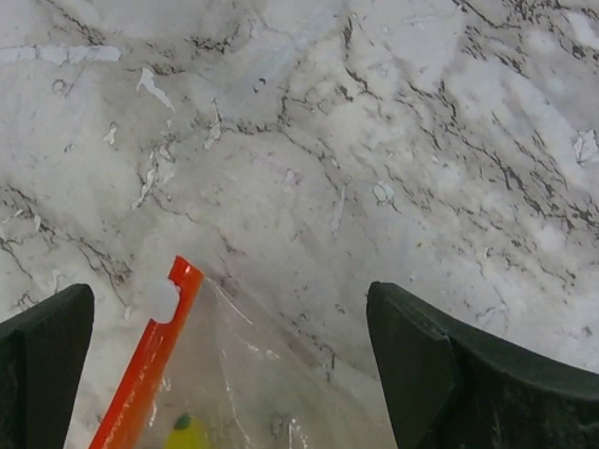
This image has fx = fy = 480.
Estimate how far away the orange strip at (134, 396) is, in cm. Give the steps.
Actual size ≈ 1.5 cm
Opposite edges: (117, 389), (151, 404)
Size in pixels = √((151 − 117)² + (404 − 389)²) = 37 px
Distance = focal length × actual size ÷ size in pixels = 480 × 1.5 ÷ 37 = 19.5 cm
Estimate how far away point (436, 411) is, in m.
0.097
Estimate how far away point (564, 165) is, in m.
0.163
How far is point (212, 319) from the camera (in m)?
0.194
